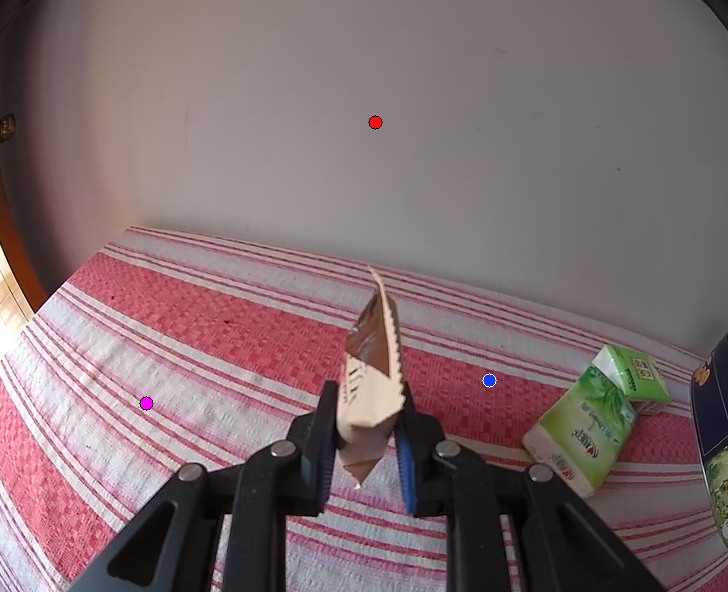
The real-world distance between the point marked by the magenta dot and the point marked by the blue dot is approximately 20 centimeters.
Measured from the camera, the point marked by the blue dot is 17 centimeters away.
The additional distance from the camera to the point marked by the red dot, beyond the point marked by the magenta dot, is 6 centimeters.
